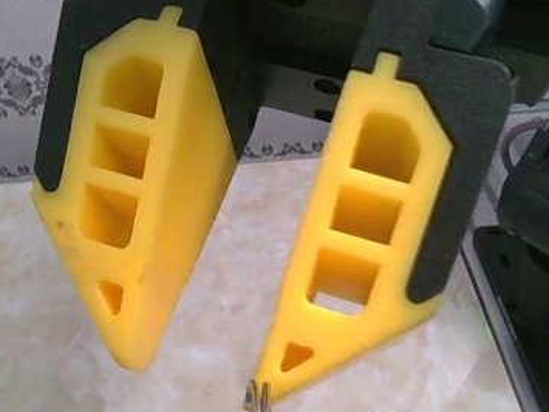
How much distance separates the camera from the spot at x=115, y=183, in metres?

I'd say 0.11 m.

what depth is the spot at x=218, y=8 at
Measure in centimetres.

It's roughly 11 cm from the lens.

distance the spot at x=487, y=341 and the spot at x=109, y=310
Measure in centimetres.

They're about 39 cm apart.

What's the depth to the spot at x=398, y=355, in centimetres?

43 cm, roughly.

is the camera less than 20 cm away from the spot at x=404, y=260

yes

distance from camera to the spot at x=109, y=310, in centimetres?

It's 11 cm away.

